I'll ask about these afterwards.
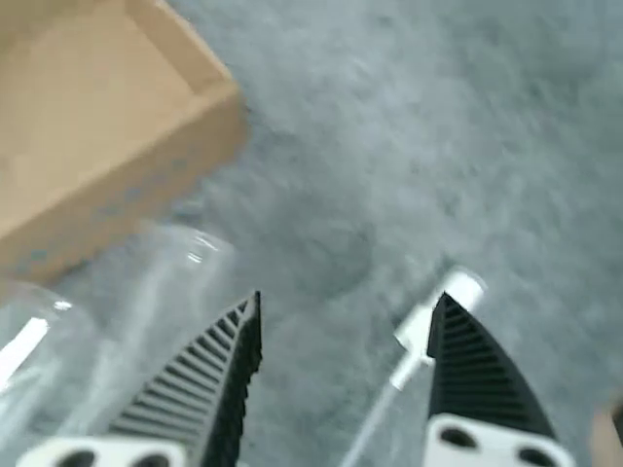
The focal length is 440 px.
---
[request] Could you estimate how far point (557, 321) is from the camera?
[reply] Roughly 20.7 centimetres
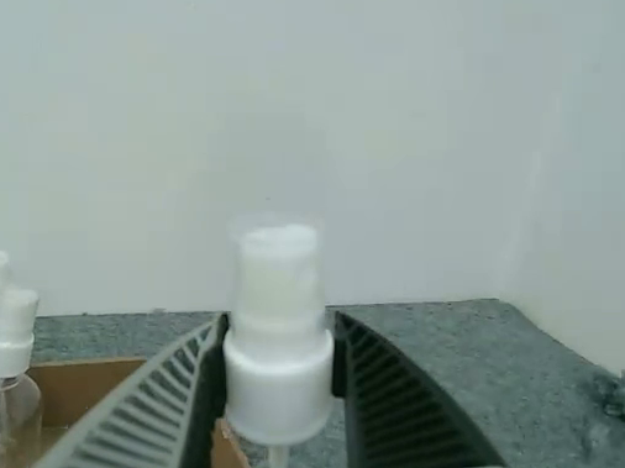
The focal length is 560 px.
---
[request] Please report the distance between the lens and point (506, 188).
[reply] Roughly 78.6 centimetres
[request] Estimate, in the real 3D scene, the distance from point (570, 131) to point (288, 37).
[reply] Roughly 45.0 centimetres
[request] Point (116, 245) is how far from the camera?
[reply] Roughly 52.7 centimetres
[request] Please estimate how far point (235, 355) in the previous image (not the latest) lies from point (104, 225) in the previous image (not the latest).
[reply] Roughly 13.6 centimetres
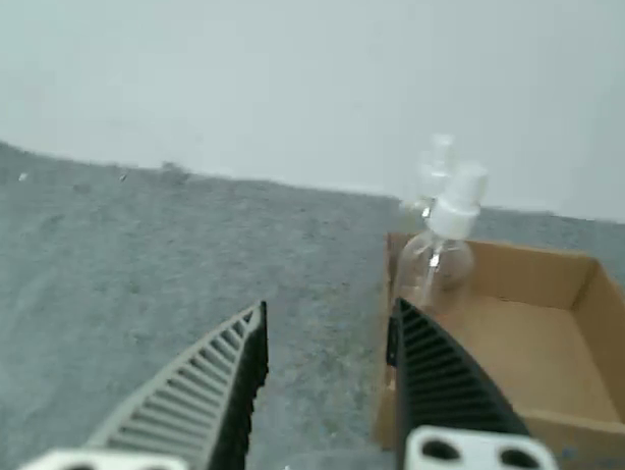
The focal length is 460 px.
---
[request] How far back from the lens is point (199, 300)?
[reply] Roughly 35.7 centimetres
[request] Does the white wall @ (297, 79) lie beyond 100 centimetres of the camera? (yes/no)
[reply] No
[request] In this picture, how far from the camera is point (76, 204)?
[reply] Roughly 46.2 centimetres
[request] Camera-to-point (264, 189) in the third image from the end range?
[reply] Roughly 23.7 centimetres
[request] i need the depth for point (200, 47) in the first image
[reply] Roughly 22.0 centimetres
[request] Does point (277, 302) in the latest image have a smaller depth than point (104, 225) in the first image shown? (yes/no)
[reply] No
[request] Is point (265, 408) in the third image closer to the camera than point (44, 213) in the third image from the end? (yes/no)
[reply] No
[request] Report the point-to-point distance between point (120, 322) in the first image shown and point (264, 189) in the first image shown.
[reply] Roughly 9.7 centimetres
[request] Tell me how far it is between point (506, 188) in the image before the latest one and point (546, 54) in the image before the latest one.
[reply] Roughly 18.1 centimetres
